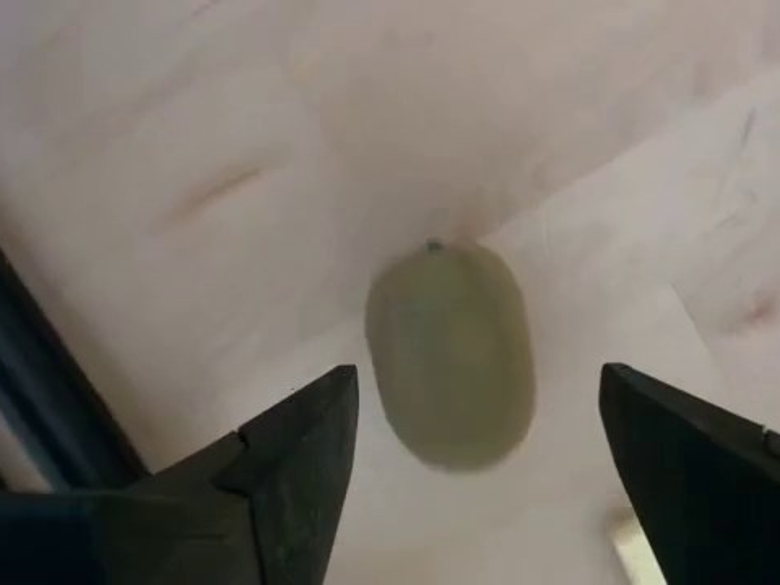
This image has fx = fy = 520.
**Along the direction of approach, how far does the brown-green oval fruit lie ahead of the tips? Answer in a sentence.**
In the pointing direction, the distance still to close between the jaws and the brown-green oval fruit is 1.9 inches.

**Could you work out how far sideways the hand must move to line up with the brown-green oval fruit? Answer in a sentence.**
For the fingers to line up with the brown-green oval fruit, the hand should shift 0.2 inches to the left.

